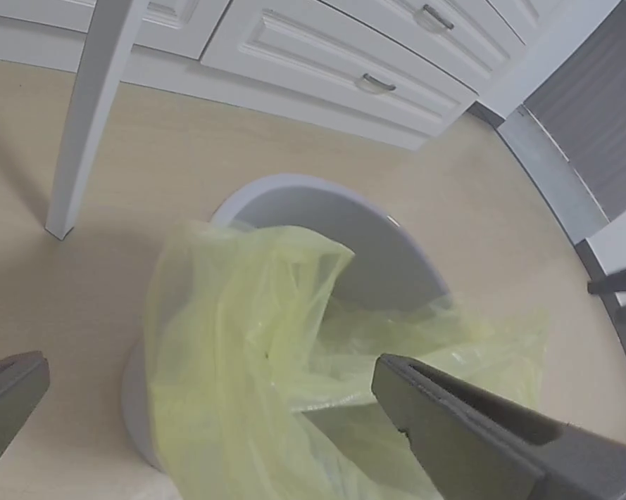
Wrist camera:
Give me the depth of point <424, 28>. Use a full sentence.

From the lens, point <424, 28> is about 0.658 m away.

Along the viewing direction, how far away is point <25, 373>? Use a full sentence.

Seen from the camera, point <25, 373> lies at a depth of 0.071 m.

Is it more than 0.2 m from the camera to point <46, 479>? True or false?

True.

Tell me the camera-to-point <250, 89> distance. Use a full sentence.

Point <250, 89> lies at roughly 0.648 m from the camera.

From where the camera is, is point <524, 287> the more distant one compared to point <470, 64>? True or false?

True.

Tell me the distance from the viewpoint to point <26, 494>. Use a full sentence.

The distance between the lens and point <26, 494> is 0.221 m.

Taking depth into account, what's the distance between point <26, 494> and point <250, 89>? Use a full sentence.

The Euclidean distance from point <26, 494> to point <250, 89> measures 0.688 m.

